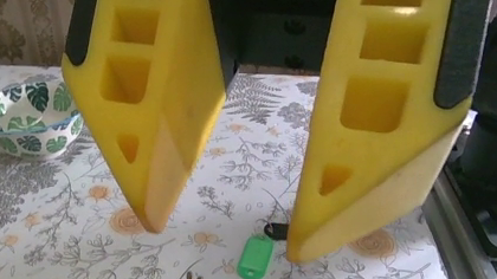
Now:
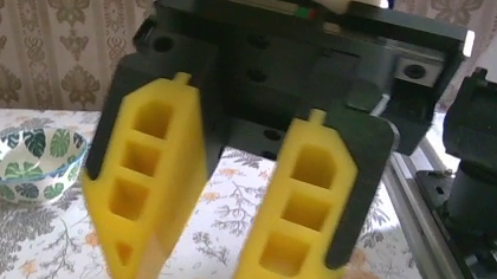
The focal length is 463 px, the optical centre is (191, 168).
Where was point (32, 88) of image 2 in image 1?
[36, 44]
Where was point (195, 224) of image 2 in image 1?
[200, 178]
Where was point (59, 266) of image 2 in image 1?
[62, 218]
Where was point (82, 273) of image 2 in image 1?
[85, 225]
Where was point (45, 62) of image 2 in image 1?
[49, 17]
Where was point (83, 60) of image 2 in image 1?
hidden
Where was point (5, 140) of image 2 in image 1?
[7, 93]
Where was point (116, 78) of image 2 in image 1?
moved
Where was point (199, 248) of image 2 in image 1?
[203, 202]
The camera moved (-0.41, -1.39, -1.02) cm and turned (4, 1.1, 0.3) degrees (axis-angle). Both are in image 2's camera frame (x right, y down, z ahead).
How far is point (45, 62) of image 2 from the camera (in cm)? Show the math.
Match in image 1: (49, 17)
Lens distortion: small
Without the rotation = (49, 17) rotated by (-4, -1.1, -0.3) degrees = (41, 52)
Parallax in y = 52 - 62 = -10 px
Pixels from centre = 52 - 168 = -116 px
Depth = (focal length * move down - pixels from centre * move ahead) / parallax = (463 * (-1.39) - (-116) * (-1.02)) / (-10) = (-643.57 - 118.32) / (-10) = -761.89 / (-10) = 76.2 cm
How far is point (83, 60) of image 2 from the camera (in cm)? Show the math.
Match in image 1: hidden, so can't triangulate
Depth ≈ 74.9 cm
